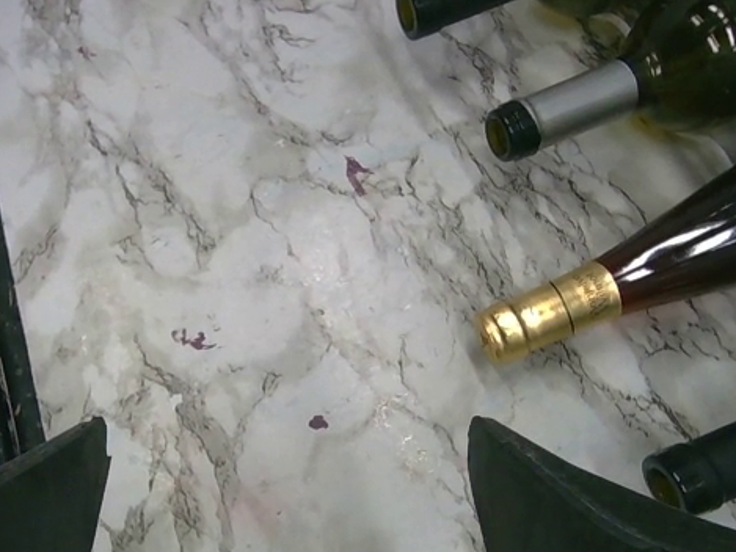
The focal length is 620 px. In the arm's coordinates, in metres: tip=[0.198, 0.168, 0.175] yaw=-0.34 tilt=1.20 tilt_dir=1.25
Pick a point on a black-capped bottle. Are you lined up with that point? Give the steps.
Black-capped bottle: at (435, 0)
Going straight down, the gripper lands at: (320, 501)
Error right in the image ≈ 0.068 m
Error up in the image ≈ 0.251 m
Image right, in the arm's axes = (cos(yaw), sin(yaw)) = (cos(-0.34), sin(-0.34)) = (0.943, -0.333)
Image up, in the arm's axes = (-sin(yaw), cos(yaw)) = (0.333, 0.943)
Move = error right × image right + error up × image up = 0.068 × (0.943, -0.333) + 0.251 × (0.333, 0.943) = (0.148, 0.214) m
New position = tip + move = (0.198, 0.168) + (0.148, 0.214) = (0.346, 0.382) m
Length of the move = √(0.148² + 0.214²) = 0.260 m
Lined up (within 0.02 m)? 0.260 ≥ 0.02, so no
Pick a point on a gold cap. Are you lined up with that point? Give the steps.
Gold cap: at (581, 298)
Going straight down, the gripper lands at: (320, 501)
Error right in the image ≈ 0.125 m
Error up in the image ≈ 0.085 m
Image right, in the arm's axes = (cos(yaw), sin(yaw)) = (cos(-0.34), sin(-0.34)) = (0.943, -0.333)
Image up, in the arm's axes = (-sin(yaw), cos(yaw)) = (0.333, 0.943)
Move = error right × image right + error up × image up = 0.125 × (0.943, -0.333) + 0.085 × (0.333, 0.943) = (0.146, 0.039) m
New position = tip + move = (0.198, 0.168) + (0.146, 0.039) = (0.344, 0.207) m
Length of the move = √(0.146² + 0.039²) = 0.151 m
Lined up (within 0.02 m)? 0.151 ≥ 0.02, so no
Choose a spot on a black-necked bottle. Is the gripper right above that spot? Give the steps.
Black-necked bottle: at (710, 52)
Going straight down, the gripper lands at: (320, 501)
Error right in the image ≈ 0.193 m
Error up in the image ≈ 0.199 m
Image right, in the arm's axes = (cos(yaw), sin(yaw)) = (cos(-0.34), sin(-0.34)) = (0.943, -0.333)
Image up, in the arm's axes = (-sin(yaw), cos(yaw)) = (0.333, 0.943)
Move = error right × image right + error up × image up = 0.193 × (0.943, -0.333) + 0.199 × (0.333, 0.943) = (0.248, 0.123) m
New position = tip + move = (0.198, 0.168) + (0.248, 0.123) = (0.446, 0.291) m
Length of the move = √(0.248² + 0.123²) = 0.277 m
Lined up (within 0.02 m)? 0.277 ≥ 0.02, so no
